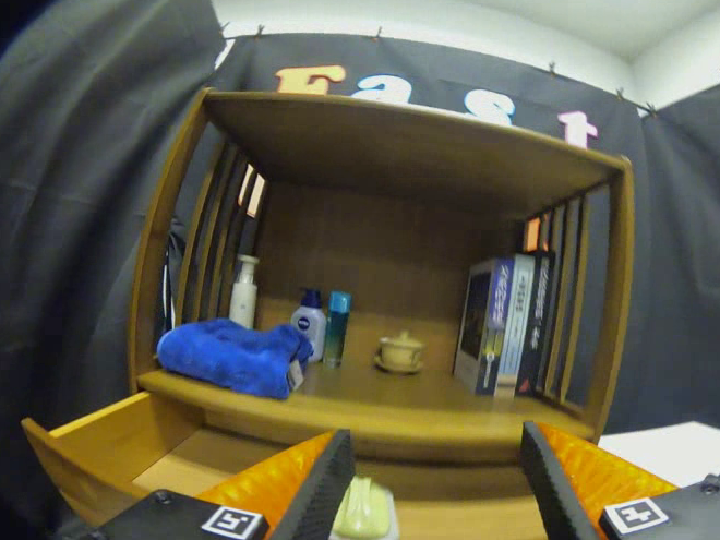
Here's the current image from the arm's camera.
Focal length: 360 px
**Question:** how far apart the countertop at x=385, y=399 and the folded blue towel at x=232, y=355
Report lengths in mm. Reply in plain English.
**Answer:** Straight-line distance, the countertop at x=385, y=399 to the folded blue towel at x=232, y=355: 210 mm.

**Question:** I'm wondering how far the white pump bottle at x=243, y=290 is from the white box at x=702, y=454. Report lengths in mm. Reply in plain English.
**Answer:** The actual distance between the white box at x=702, y=454 and the white pump bottle at x=243, y=290 is close to 952 mm.

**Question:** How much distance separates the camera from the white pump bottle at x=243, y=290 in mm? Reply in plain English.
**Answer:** The z-distance from the camera to the white pump bottle at x=243, y=290 is 627 mm.

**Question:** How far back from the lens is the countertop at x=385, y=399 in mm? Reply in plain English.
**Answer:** The countertop at x=385, y=399 is at a depth of 451 mm.

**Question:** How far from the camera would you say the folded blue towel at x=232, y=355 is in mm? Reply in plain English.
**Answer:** From the viewpoint of this photo, the folded blue towel at x=232, y=355 is 396 mm away.

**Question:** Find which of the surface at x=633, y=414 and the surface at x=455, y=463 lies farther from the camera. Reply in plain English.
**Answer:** Of the surface at x=633, y=414 and the surface at x=455, y=463, the more remote from the camera is the surface at x=633, y=414.

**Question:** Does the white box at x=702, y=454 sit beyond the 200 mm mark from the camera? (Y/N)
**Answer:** Y

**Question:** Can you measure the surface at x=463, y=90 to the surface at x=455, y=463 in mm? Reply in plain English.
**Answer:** The distance from the surface at x=463, y=90 to the surface at x=455, y=463 is 1403 mm.

